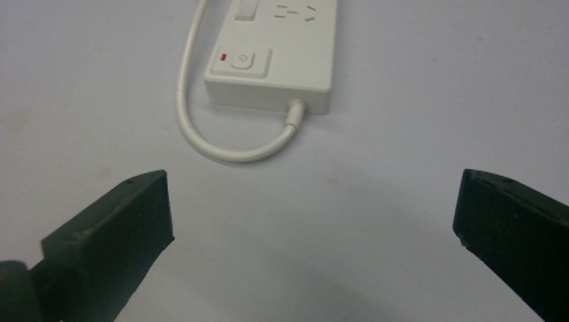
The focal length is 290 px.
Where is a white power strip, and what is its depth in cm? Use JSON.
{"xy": [271, 62], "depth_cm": 19.8}
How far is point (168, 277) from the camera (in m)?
0.155
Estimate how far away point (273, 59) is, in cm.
19.9
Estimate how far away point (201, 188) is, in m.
0.179
